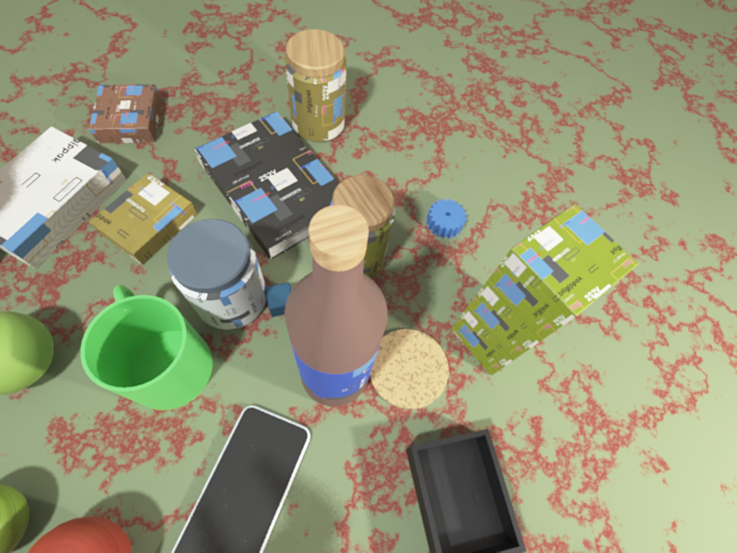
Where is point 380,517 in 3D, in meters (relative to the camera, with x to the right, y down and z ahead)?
(0.011, 0.238, 0.434)

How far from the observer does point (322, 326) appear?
0.287m

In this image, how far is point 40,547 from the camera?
34.8 cm

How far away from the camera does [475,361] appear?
1.674ft

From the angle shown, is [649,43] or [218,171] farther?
[649,43]

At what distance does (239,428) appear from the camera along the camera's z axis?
17.79 inches

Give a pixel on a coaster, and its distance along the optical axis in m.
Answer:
[409,369], 0.496 m

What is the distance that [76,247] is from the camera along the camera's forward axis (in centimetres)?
53.5

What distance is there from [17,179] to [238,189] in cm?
25.3

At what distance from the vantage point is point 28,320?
0.438 metres

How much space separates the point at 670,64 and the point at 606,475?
0.714m

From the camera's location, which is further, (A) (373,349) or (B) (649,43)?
(B) (649,43)

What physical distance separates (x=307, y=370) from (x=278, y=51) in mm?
571

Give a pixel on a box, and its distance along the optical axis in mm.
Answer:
(52, 194), 515 mm

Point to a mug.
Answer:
(146, 352)

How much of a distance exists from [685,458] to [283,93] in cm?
70.2

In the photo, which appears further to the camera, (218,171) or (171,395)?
(218,171)

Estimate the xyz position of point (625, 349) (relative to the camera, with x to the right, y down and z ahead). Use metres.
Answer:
(0.310, 0.088, 0.531)

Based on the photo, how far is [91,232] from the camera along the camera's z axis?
545 mm

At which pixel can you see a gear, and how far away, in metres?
(446, 218), 0.567 metres

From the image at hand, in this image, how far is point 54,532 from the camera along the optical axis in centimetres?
35.7
